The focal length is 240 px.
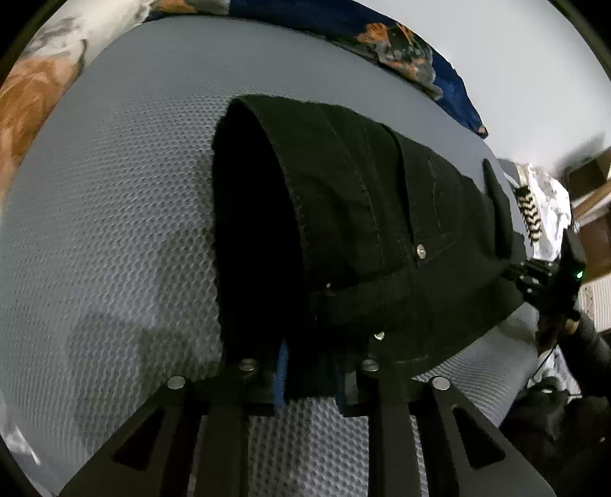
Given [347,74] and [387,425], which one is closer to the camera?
[387,425]

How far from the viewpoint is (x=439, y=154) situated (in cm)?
32.7

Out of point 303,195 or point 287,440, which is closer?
point 303,195

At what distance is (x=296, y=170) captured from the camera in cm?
9.6

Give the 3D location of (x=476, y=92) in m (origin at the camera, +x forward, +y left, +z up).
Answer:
(0.479, -0.564, 0.551)

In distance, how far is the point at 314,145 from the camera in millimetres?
102

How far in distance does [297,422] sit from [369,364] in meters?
0.08

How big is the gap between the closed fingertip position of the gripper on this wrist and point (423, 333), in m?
0.11

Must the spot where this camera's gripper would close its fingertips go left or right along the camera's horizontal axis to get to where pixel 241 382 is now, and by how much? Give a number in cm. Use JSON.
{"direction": "left", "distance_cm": 2.2}

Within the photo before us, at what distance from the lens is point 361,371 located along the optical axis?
75mm

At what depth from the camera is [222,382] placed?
6.7cm

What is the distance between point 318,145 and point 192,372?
136 mm

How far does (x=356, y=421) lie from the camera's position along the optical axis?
0.14 m

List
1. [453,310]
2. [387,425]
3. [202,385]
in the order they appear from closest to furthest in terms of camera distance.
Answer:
[387,425]
[202,385]
[453,310]

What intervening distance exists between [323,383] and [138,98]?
269 mm

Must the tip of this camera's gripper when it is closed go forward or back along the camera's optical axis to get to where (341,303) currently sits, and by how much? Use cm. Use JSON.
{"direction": "back", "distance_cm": 3.6}

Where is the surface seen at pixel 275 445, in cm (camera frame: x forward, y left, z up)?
(11.1, 1.9, -11.6)

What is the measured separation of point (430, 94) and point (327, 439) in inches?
27.62

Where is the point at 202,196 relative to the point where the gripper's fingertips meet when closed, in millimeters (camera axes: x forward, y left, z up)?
(9, 68, 75)

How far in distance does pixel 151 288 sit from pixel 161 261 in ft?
0.06

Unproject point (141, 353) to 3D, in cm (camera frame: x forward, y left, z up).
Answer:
(9.8, 9.2, -5.3)

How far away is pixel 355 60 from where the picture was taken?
327 millimetres

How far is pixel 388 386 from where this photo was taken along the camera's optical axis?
65mm

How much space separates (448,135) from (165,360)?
58.5cm

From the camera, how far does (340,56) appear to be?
306mm

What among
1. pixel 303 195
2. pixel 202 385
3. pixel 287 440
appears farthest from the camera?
pixel 287 440
